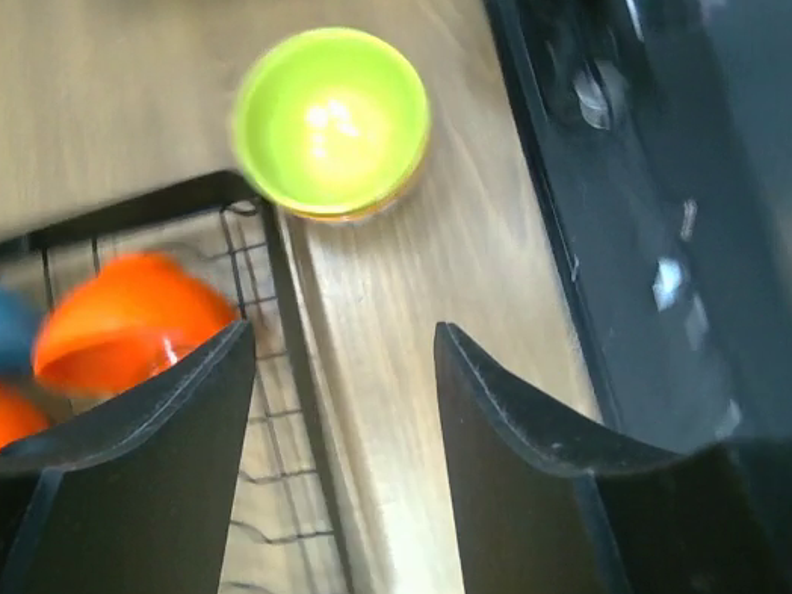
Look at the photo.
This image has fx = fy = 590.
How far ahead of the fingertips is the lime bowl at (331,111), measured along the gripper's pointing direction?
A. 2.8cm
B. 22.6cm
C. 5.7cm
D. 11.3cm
B.
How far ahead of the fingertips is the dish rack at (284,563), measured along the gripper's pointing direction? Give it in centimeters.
0.8cm
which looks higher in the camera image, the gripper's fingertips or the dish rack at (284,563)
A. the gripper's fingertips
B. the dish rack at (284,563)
A.
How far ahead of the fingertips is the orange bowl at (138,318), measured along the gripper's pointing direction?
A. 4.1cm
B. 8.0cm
B.
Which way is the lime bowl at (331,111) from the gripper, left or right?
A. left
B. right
A.
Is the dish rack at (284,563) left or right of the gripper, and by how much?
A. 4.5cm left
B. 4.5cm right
A.
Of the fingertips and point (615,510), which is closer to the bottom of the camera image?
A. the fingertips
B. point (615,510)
B.
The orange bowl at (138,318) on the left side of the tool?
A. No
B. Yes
B.
